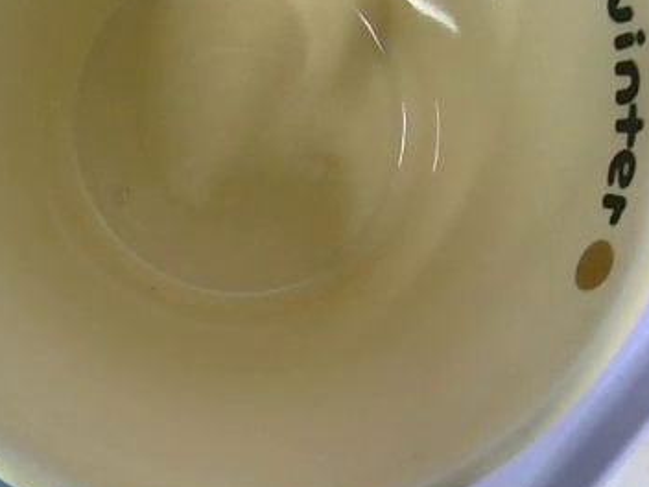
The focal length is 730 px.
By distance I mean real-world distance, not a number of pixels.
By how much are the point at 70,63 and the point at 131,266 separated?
0.036 meters

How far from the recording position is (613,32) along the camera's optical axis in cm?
7.6

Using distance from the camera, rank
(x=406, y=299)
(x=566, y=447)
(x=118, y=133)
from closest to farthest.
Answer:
(x=406, y=299)
(x=118, y=133)
(x=566, y=447)

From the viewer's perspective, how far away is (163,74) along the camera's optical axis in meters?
0.138

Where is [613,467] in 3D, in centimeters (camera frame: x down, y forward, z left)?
(5.8, 18.4, -7.4)

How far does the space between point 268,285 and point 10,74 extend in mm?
61

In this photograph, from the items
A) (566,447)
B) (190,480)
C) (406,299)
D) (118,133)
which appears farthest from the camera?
(566,447)

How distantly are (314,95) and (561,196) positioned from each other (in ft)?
0.226

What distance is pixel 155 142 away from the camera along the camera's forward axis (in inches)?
5.52

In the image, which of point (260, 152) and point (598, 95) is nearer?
point (598, 95)

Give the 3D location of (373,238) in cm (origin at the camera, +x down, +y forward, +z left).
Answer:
(-0.1, 13.8, -0.9)

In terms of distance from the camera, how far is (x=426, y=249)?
115 millimetres

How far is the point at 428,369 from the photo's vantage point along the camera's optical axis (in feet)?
0.289

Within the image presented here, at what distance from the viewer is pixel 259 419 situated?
8.8 centimetres

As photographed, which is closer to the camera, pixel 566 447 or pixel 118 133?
pixel 118 133

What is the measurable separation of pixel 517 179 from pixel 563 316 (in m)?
0.025

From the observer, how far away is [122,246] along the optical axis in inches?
5.29

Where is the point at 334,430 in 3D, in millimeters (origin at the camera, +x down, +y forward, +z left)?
(22, 84, -1)

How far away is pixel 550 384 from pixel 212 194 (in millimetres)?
88

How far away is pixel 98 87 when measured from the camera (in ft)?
0.431

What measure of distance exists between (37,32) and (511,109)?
6.8 cm

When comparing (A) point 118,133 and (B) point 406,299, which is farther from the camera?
(A) point 118,133

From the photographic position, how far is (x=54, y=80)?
117 mm
